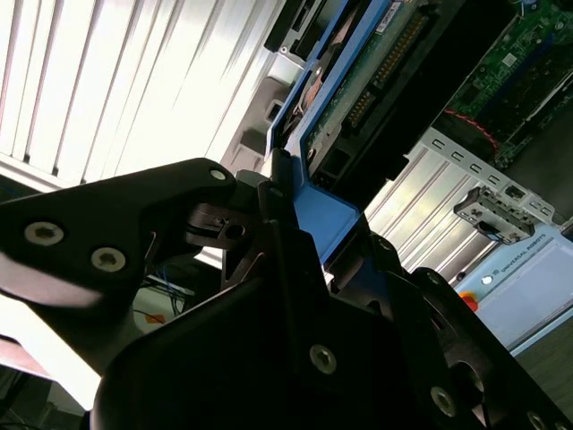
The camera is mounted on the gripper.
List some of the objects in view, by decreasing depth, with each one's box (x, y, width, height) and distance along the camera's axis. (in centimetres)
1. green circuit board: [496, 85, 77, 83], 46.6 cm
2. green circuit board: [450, 0, 123, 118], 39.0 cm
3. green circuit board: [307, 0, 120, 150], 12.0 cm

